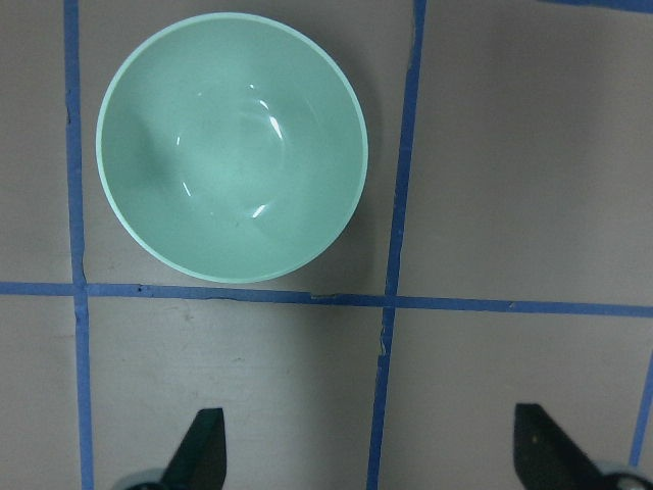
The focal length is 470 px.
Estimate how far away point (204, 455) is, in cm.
12.3
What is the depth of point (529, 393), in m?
0.406
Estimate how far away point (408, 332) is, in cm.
38.9
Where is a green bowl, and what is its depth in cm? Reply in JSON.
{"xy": [232, 135], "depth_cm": 33.9}
